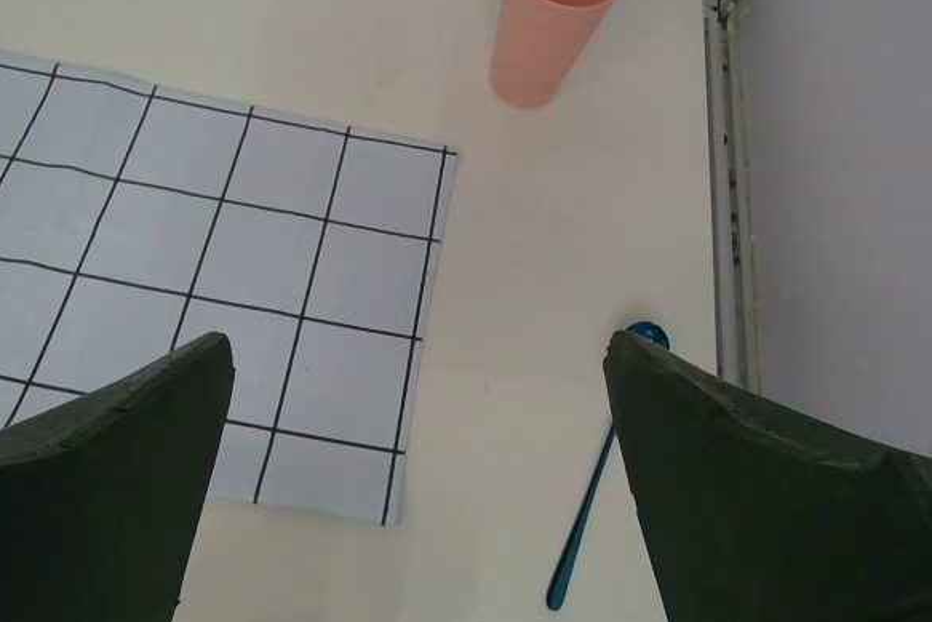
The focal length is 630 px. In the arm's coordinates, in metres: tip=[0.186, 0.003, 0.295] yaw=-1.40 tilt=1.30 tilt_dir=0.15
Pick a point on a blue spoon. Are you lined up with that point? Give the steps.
Blue spoon: at (600, 474)
Going straight down, the gripper lands at: (383, 472)
Offset right in the picture ≈ 0.151 m
Offset up in the picture ≈ -0.001 m
Picture right, in the arm's axes = (cos(yaw), sin(yaw)) = (cos(-1.40), sin(-1.40)) = (0.170, -0.985)
Picture up, in the arm's axes = (-sin(yaw), cos(yaw)) = (0.985, 0.170)
Move = offset right × picture right + offset up × picture up = 0.151 × (0.170, -0.985) + (-0.001) × (0.985, 0.170) = (0.025, -0.149) m
Target = tip + move = (0.186, 0.003) + (0.025, -0.149) = (0.211, -0.146) m
Distance to move = √(0.025² + (-0.149)²) = 0.151 m
Lined up (within 0.02 m)? 0.151 ≥ 0.02, so no
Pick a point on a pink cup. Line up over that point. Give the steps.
Pink cup: at (555, 15)
Going straight down, the gripper lands at: (383, 472)
Offset right in the picture ≈ 0.114 m
Offset up in the picture ≈ 0.303 m
Picture right, in the arm's axes = (cos(yaw), sin(yaw)) = (cos(-1.40), sin(-1.40)) = (0.170, -0.985)
Picture up, in the arm's axes = (-sin(yaw), cos(yaw)) = (0.985, 0.170)
Move = offset right × picture right + offset up × picture up = 0.114 × (0.170, -0.985) + 0.303 × (0.985, 0.170) = (0.318, -0.061) m
Target = tip + move = (0.186, 0.003) + (0.318, -0.061) = (0.504, -0.058) m
Distance to move = √(0.318² + (-0.061)²) = 0.324 m
Lined up to begin with (within 0.02 m)? 0.324 ≥ 0.02, so no
